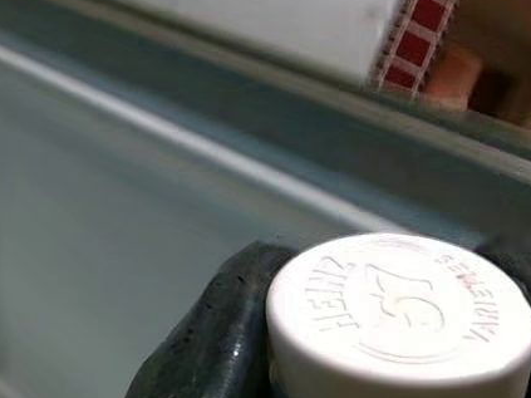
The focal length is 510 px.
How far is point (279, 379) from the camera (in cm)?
6.4
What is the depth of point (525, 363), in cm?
6.1
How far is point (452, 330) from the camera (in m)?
0.06
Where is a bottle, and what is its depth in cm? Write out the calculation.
Position in the image: (404, 338)
Edge pixels: (272, 381), (525, 390)
Size in the image = √((525 - 272)² + (390 - 381)²) = 253 px
Physical size ≈ 3.2 cm
Distance = focal length · physical size / size in the image = 510 · 3.2 / 253 = 6.5 cm
